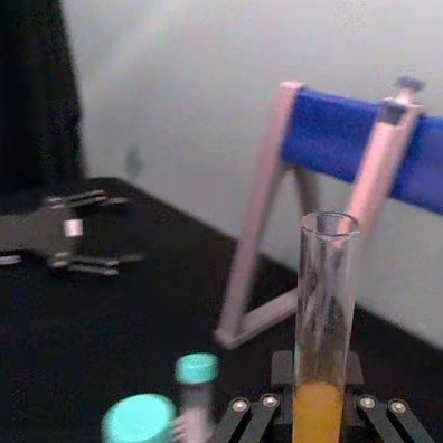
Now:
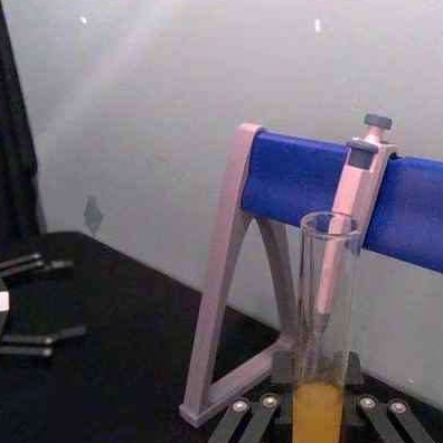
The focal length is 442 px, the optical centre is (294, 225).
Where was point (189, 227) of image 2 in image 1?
[226, 177]
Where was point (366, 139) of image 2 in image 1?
[397, 99]
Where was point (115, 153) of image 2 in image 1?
[158, 105]
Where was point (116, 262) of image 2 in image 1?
[157, 207]
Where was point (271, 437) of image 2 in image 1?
on the gripper
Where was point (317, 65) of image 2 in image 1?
[355, 26]
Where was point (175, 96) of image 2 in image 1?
[217, 51]
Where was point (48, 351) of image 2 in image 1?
[113, 271]
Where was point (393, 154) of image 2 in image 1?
[421, 114]
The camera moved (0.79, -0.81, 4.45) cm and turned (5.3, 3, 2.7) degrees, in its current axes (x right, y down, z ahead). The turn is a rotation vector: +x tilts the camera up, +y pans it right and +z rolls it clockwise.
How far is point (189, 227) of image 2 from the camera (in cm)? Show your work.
In image 1: (226, 177)
Lens distortion: small
With the camera's turn undone = (226, 177) rotated by (-5.3, -3, -2.7) degrees = (201, 222)
Disparity in x = 201 - 189 = 12 px
Pixels from centre = 201 - 294 = -93 px
Depth = (focal length · move right - pixels from centre · move ahead) / disparity = (442 · 0.79 - (-93) · 4.45) / 12 = (349.18 - (-413.85)) / 12 = 763.03 / 12 = 63.6 cm
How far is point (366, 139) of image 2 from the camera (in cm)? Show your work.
In image 1: (397, 99)
Lens distortion: small
With the camera's turn undone = (397, 99) rotated by (-5.3, -3, -2.7) degrees = (366, 139)
Disparity in x = 366 - 366 = 0 px, too small to triangulate
Estimated depth ≈ 27.9 cm
